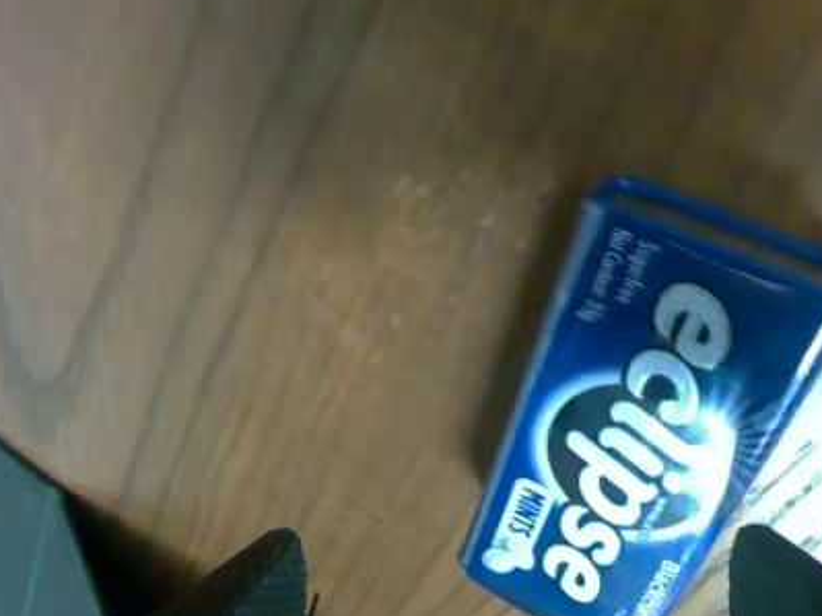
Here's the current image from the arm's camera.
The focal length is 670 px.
Tell me whether the blue Eclipse gum pack at (705,308) is left or right of the end effector. Tell me briefly.
Hmm, right.

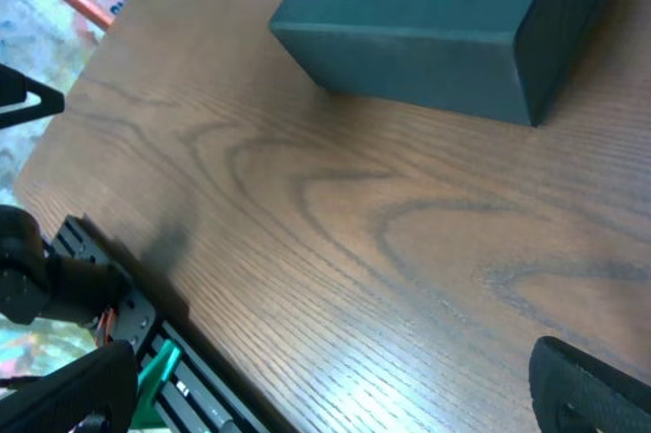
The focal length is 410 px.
Tell me whether the box at (468,56) is left or right of the end effector. Tell me briefly.
Hmm, right.

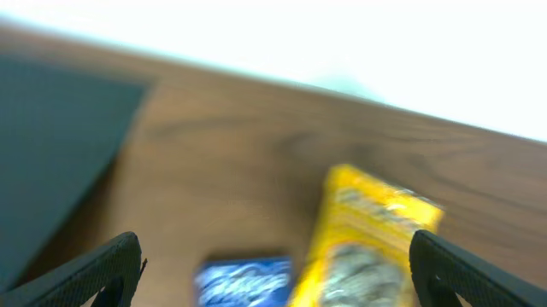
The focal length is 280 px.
Tell me whether the yellow packet at (355,275) is left or right of the end effector. Tell me briefly.
Hmm, right.

